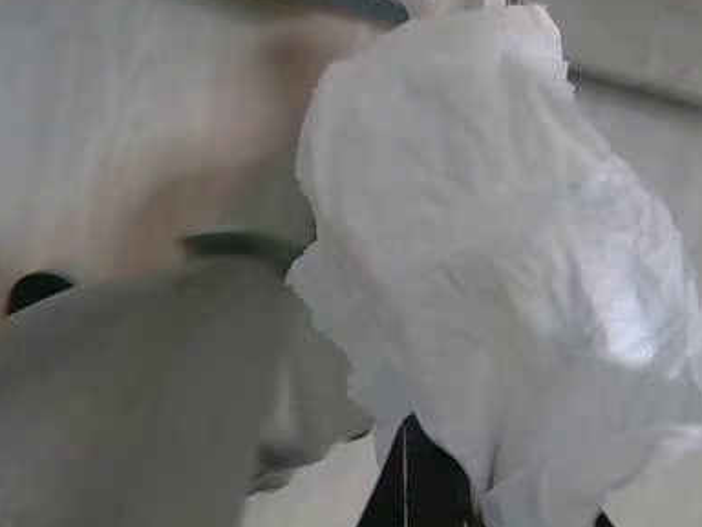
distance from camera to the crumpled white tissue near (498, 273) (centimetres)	9
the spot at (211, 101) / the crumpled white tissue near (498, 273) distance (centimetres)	56
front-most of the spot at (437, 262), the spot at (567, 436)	spot at (567, 436)
